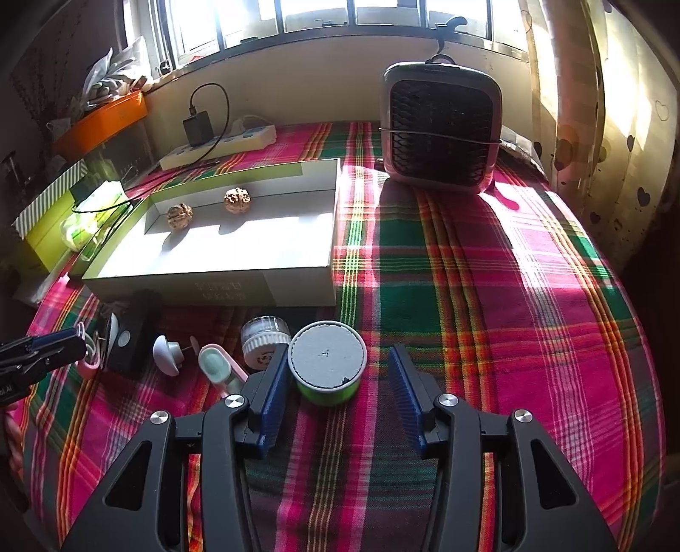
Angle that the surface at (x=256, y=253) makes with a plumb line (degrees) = 88
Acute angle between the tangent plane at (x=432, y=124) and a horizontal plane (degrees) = 83
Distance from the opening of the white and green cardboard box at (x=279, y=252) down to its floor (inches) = 1.4
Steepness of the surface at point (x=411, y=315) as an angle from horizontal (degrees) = 0
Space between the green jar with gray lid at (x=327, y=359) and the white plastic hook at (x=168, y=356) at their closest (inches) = 2.9
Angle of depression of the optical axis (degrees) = 47
